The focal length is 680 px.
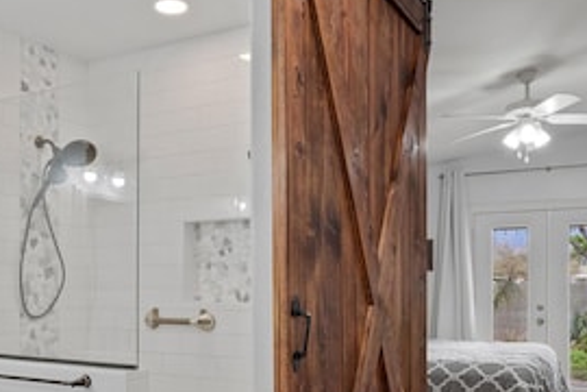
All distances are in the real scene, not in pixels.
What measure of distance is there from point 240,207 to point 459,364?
2.26 meters

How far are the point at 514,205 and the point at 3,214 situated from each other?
5.80 m

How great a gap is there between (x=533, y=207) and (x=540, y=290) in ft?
2.85

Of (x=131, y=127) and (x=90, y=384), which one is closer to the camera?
(x=90, y=384)

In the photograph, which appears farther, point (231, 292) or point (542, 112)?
point (542, 112)

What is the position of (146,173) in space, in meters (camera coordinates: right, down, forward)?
(-0.77, -0.11, 3.52)

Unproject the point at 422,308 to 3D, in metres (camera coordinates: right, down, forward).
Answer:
(0.53, 0.47, 2.84)

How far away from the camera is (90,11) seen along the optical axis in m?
3.24

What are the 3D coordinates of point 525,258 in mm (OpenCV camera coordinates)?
(2426, 689, 7464)

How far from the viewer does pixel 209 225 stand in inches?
133

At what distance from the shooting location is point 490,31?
4.43 metres

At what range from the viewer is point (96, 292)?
294 cm

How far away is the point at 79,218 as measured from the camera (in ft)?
10.0

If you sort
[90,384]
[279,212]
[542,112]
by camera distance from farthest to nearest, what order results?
[542,112] → [90,384] → [279,212]

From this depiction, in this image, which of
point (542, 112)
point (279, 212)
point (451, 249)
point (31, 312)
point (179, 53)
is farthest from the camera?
point (451, 249)

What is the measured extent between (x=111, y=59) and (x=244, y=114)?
993 mm

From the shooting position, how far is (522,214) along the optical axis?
296 inches

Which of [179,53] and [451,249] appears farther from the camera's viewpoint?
[451,249]

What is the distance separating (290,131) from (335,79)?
1.13 ft

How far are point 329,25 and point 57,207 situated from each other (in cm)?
166

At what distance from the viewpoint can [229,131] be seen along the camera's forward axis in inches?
131

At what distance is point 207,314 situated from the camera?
10.6 feet

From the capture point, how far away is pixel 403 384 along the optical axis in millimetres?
2548
